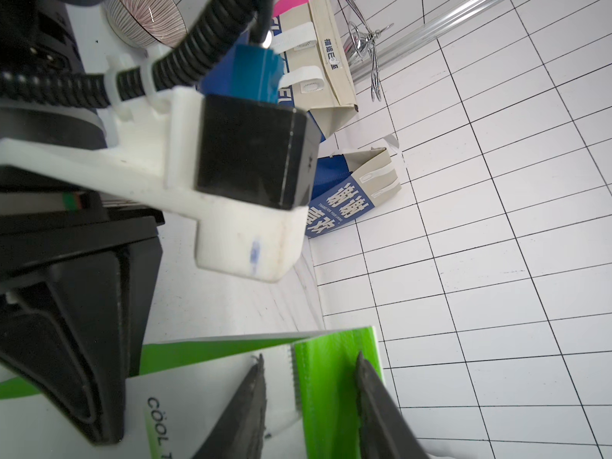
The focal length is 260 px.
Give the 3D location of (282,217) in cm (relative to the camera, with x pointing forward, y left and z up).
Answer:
(7.3, 0.7, 0.3)

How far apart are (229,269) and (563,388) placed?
27.43 inches

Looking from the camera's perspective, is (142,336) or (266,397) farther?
(142,336)

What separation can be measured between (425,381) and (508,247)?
0.329m

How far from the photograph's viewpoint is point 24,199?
81 mm

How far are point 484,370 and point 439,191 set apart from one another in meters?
0.375

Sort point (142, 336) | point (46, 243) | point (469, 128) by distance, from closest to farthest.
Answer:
point (46, 243), point (142, 336), point (469, 128)

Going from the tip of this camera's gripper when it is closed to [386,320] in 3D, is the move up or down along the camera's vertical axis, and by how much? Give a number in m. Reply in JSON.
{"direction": "down", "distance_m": 0.160}

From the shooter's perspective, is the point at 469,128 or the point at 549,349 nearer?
the point at 549,349

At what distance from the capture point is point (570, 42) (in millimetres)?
543

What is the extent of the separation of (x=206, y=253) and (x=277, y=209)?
0.086 ft

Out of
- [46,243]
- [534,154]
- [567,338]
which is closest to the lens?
[46,243]

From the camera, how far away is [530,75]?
1.860 feet

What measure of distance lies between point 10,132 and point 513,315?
711mm

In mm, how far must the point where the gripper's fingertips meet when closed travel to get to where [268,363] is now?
18

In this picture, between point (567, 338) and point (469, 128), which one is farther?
point (469, 128)

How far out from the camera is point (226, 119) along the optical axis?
2.77 inches

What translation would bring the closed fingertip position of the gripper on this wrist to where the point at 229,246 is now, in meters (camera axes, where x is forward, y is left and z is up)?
(-0.018, 0.025, 0.046)

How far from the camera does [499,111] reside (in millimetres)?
584

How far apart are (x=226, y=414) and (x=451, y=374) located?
64.6 cm

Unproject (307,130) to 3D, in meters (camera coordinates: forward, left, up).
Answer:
(0.072, 0.000, 0.026)

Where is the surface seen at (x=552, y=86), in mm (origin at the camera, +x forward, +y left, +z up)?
(546, -534, 288)

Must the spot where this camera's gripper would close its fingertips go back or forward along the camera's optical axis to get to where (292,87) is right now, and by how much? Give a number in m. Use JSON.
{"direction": "forward", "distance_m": 0.280}

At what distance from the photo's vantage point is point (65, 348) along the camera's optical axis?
0.371ft

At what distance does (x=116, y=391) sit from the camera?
4.37 inches

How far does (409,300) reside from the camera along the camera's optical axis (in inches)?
24.26

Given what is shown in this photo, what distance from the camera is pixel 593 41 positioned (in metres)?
0.526
